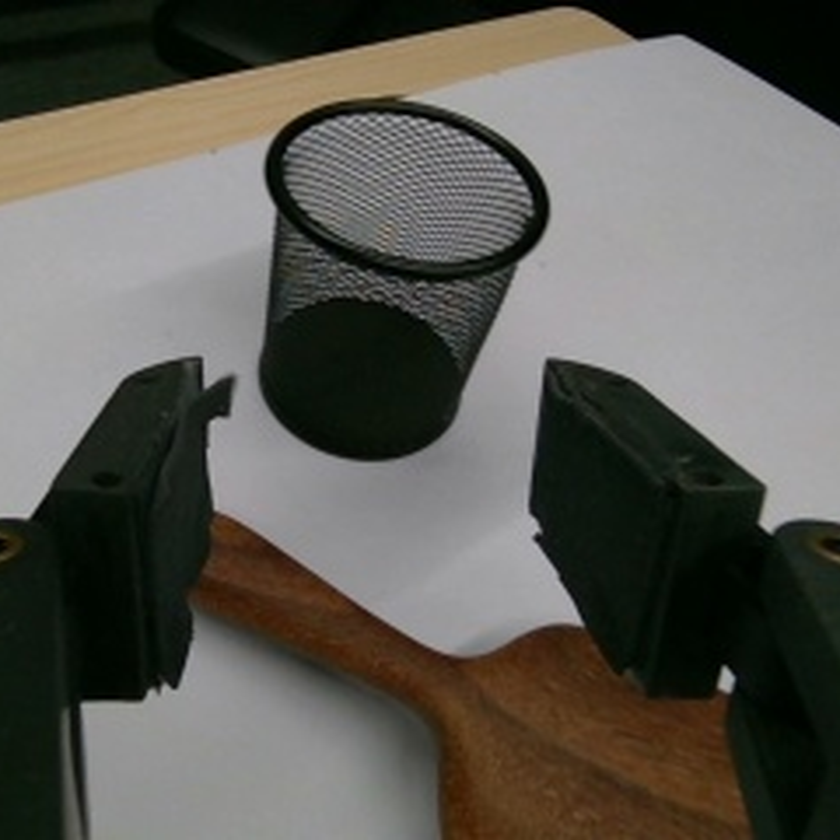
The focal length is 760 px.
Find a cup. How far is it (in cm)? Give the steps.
Location: (404, 190)
Edge pixels: (398, 455), (410, 101)
Span in the image = sqrt((410 - 398)**2 + (455 - 101)**2) = 354 px
Physical span ~ 12.7 cm
Depth = focal length * physical span / span in the image = 760 * 12.7 / 354 = 27.3 cm
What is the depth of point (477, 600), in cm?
26.2
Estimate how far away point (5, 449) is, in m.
0.275
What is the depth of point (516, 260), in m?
0.223
